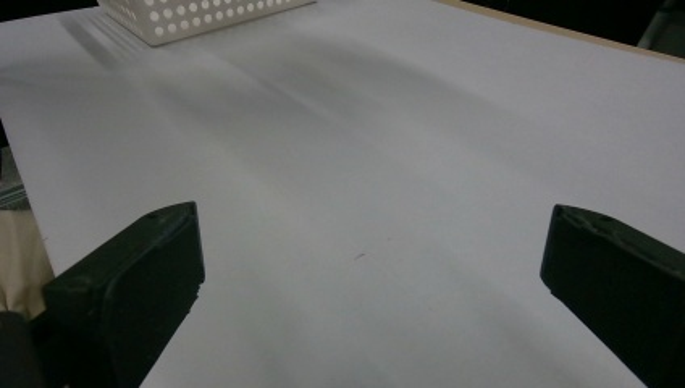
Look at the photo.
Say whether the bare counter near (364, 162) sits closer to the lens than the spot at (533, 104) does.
Yes

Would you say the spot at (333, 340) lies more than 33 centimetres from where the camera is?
No

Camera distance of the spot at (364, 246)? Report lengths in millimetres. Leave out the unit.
187

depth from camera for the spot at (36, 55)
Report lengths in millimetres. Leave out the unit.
363

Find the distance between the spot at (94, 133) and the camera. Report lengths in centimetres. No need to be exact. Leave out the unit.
26

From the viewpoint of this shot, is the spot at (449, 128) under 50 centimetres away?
Yes

